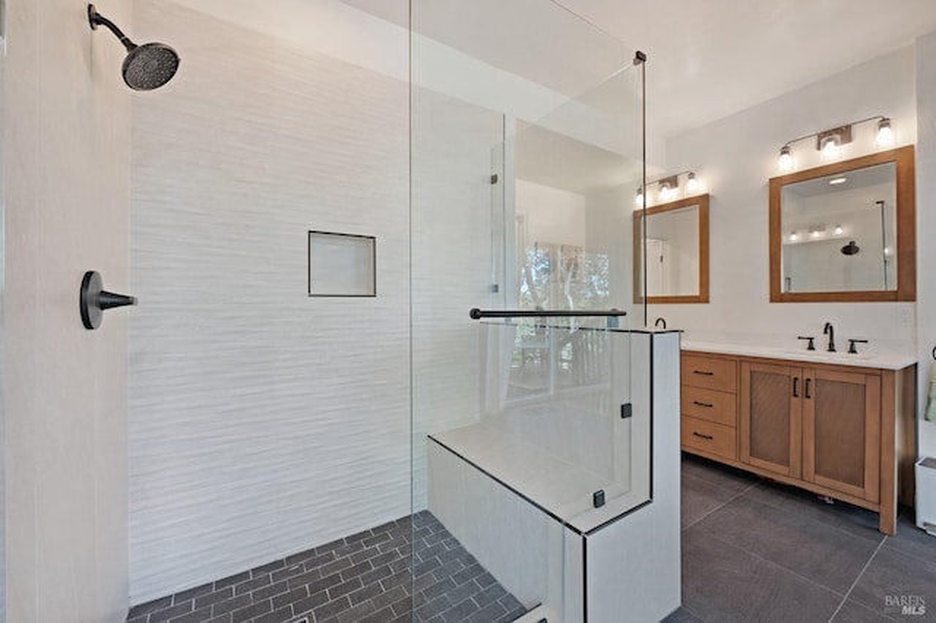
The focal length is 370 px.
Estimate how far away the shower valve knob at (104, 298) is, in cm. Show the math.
Endpoints: (93, 270), (93, 330)
Real size ≈ 16.1 cm
Size in the image = 330 - 270 = 60 px
Depth = focal length × real size / size in the image = 370 × 16.1 / 60 = 99.3 cm
